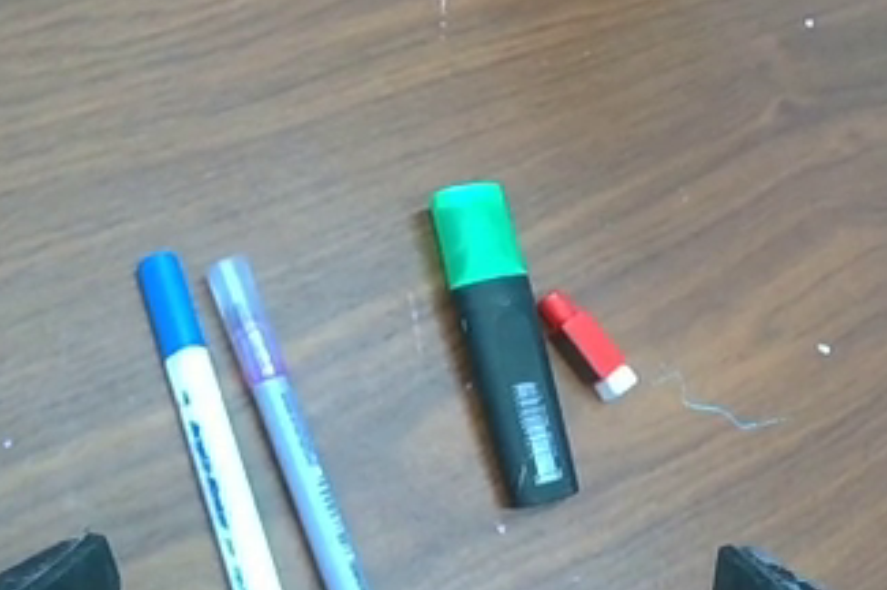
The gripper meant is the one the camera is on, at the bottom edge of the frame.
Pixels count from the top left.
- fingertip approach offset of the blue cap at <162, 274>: 152 mm
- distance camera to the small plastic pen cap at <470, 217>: 342 mm
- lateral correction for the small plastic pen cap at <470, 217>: Right
